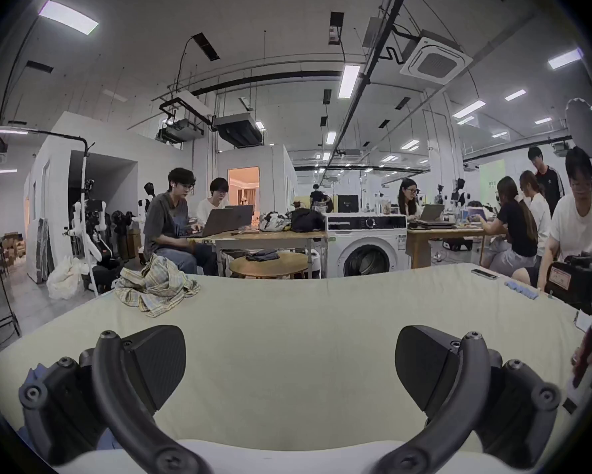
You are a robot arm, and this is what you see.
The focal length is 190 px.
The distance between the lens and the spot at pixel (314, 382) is 295 mm.
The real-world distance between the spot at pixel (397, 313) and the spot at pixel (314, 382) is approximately 359 mm.
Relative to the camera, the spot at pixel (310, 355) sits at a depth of 374 mm.
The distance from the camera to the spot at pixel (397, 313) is 515 mm.
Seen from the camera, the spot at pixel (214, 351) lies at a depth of 368 mm.
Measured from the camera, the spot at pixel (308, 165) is 7766 mm away.
